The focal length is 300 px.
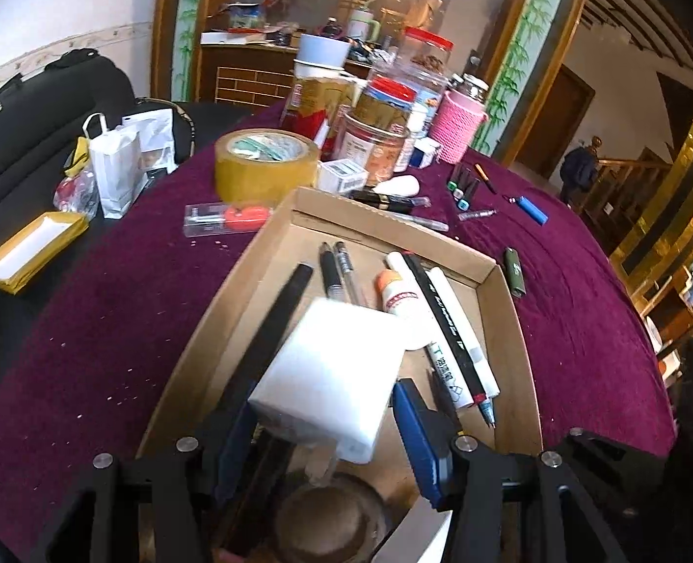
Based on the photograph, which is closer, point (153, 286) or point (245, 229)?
point (153, 286)

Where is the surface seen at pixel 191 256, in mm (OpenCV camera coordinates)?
(-123, -21, 216)

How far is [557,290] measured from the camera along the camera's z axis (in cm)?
35.0

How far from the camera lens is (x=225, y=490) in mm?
62

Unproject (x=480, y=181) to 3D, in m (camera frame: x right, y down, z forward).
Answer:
(0.263, -0.199, 0.527)

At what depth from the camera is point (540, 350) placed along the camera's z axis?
25.6 cm

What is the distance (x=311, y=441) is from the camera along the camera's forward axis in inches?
3.69

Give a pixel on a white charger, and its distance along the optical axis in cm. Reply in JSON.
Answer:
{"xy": [333, 367], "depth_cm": 10.2}

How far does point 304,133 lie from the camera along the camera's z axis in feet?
1.152

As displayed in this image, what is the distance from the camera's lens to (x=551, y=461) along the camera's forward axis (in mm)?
59

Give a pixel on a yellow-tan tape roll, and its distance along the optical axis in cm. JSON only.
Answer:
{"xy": [266, 166], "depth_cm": 24.6}

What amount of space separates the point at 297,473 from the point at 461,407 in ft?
0.364

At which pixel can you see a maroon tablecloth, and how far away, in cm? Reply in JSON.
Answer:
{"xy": [108, 328], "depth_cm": 15.3}

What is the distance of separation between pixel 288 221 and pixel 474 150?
0.633 meters

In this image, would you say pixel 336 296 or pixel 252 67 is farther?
pixel 252 67

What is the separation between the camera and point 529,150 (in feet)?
13.064

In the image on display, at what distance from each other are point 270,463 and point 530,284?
350mm

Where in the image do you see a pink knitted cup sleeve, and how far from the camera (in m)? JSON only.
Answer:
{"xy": [456, 127], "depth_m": 0.470}

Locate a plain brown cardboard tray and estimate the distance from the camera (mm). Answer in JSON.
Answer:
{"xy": [510, 328], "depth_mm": 215}

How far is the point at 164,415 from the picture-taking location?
102 mm

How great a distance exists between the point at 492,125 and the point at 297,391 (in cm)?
153.7

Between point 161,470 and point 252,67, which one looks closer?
point 161,470
